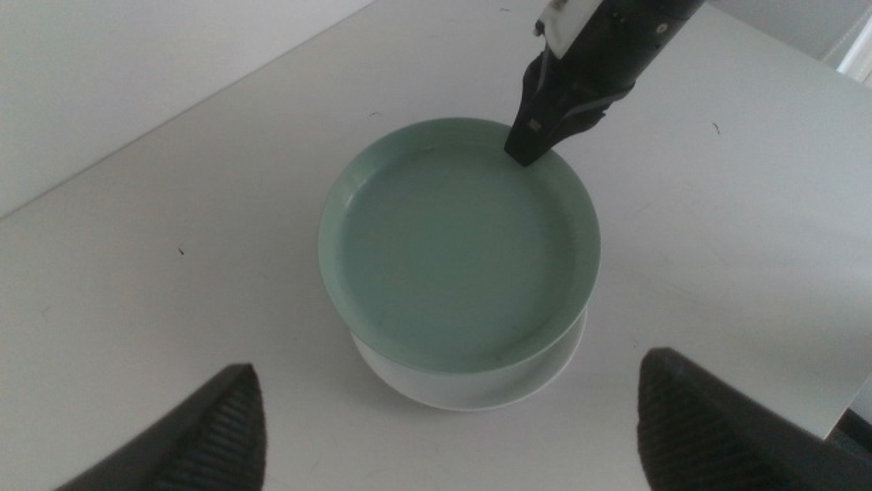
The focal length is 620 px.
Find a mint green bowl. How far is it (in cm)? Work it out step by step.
Position in the image: (458, 233)
Endpoints: (318, 246), (600, 246)
Apparent span = 600 - 318 = 282 px
Physical span: about 18.1 cm
Depth = focal length * physical span / apparent span = 620 * 18.1 / 282 = 39.8 cm
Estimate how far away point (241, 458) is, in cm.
10.6
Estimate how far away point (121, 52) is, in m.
0.533
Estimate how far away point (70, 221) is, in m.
0.559
